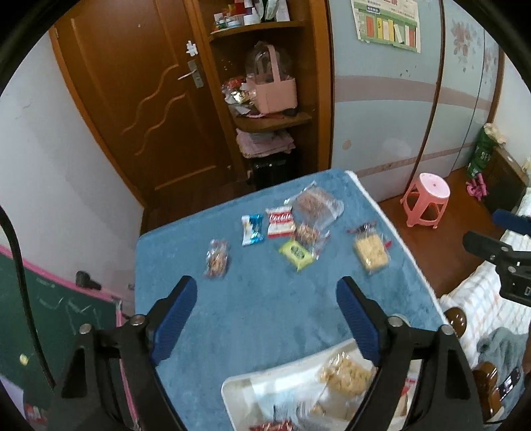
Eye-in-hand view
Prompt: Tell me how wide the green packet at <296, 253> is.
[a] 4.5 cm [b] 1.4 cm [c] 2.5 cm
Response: [a] 4.5 cm

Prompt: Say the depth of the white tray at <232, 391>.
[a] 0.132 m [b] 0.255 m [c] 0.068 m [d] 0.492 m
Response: [b] 0.255 m

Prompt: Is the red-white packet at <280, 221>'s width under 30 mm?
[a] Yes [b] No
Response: [b] No

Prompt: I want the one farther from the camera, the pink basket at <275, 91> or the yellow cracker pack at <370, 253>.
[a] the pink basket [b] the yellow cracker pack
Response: [a] the pink basket

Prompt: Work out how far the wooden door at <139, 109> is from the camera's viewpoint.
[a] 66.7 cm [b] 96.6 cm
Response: [b] 96.6 cm

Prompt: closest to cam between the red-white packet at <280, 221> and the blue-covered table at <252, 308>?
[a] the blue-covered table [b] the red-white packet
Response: [a] the blue-covered table

